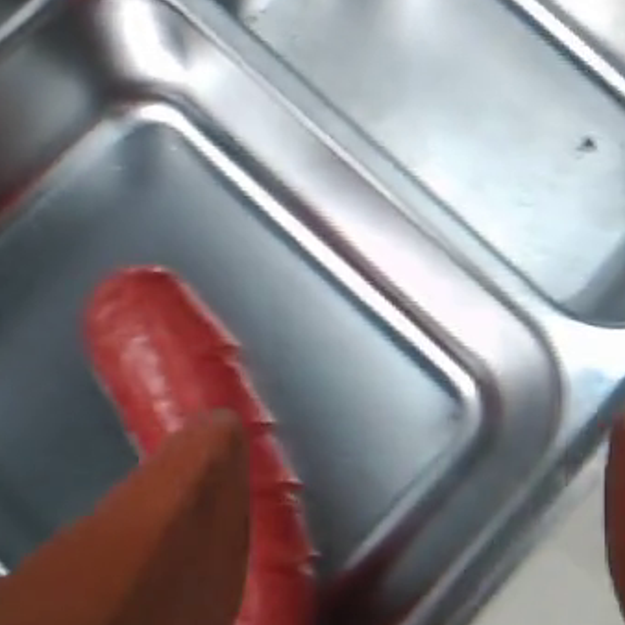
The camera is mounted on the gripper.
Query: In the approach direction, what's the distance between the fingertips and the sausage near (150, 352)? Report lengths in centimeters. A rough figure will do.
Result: 8 cm.
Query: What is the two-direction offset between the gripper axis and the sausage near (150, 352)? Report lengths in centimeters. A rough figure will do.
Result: 6 cm left and 2 cm down.
